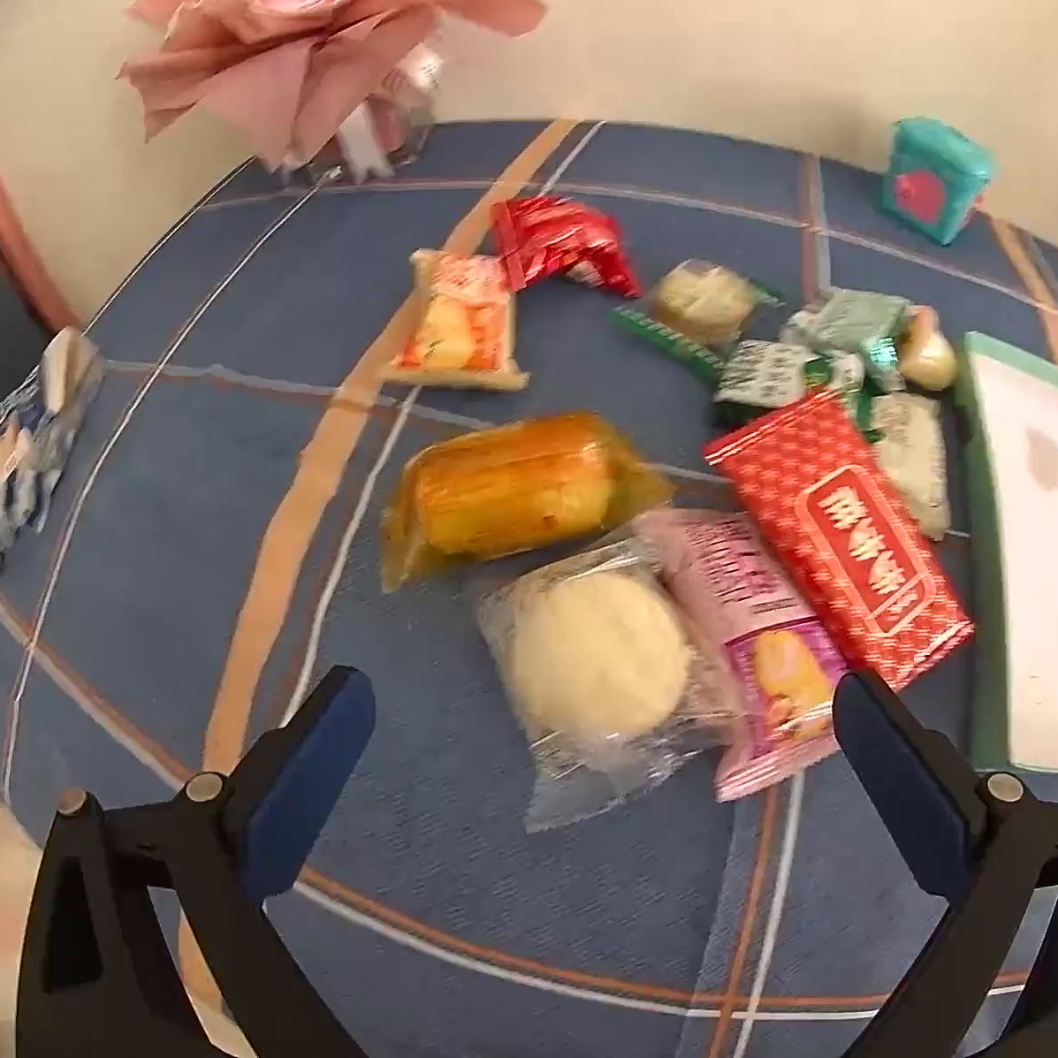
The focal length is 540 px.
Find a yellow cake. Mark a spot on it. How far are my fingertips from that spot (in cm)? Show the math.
Where the fingertips would meet: pixel (599, 657), depth: about 13.1 cm
Yellow cake: pixel (515, 484), depth: about 18.4 cm
Forward = object depth - fingertip depth = 18.4 - 13.1 = 5.3 cm
Right of the fingertips: about -2.9 cm
Down from the fingertips: about -4.6 cm
Total distance = sqrt(forward^2 + right^2 + down^2) = sqrt(5.3^2 + (-2.9)^2 + (-4.6)^2) = 7.6 cm
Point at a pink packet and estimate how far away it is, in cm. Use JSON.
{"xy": [767, 643], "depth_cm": 16.4}
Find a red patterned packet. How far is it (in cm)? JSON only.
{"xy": [847, 529], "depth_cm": 17.8}
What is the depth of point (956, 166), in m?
0.270
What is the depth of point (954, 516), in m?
0.223
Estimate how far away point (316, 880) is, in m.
0.153
